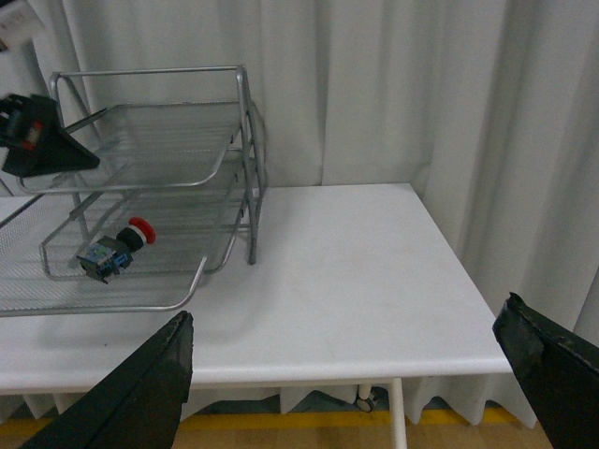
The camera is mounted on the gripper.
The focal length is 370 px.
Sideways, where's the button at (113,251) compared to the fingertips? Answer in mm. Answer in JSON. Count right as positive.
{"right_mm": -208}

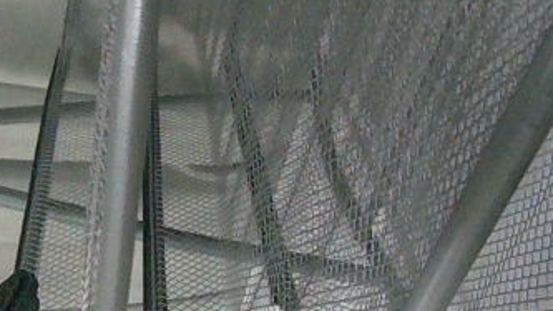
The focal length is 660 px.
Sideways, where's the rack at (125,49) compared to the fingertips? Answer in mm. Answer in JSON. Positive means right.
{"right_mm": -25}

